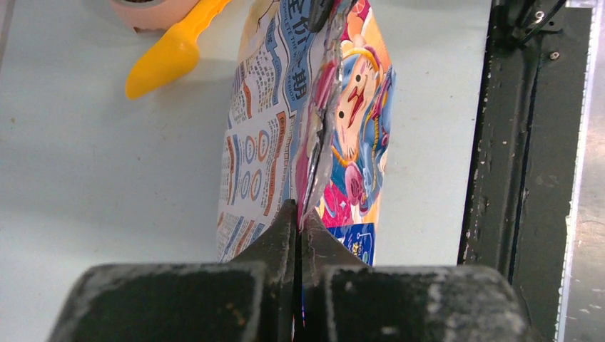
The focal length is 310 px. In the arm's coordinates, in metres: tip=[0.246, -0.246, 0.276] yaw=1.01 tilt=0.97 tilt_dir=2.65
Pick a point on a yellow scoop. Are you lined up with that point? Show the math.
Yellow scoop: at (169, 60)
Where the gripper would land if lowered straight down: (322, 202)
Error right in the image ≈ -0.195 m
Error up in the image ≈ 0.183 m
Image right, in the arm's axes = (cos(yaw), sin(yaw)) = (cos(1.01), sin(1.01)) = (0.532, 0.847)
Image up, in the arm's axes = (-sin(yaw), cos(yaw)) = (-0.847, 0.532)
Move = error right · image right + error up · image up = -0.195 · (0.532, 0.847) + 0.183 · (-0.847, 0.532) = (-0.259, -0.068) m
New position = tip + move = (0.246, -0.246) + (-0.259, -0.068) = (-0.013, -0.314) m
Length of the move = √((-0.259)² + (-0.068)²) = 0.268 m
Lined up (within 0.02 m)? 0.268 ≥ 0.02, so no
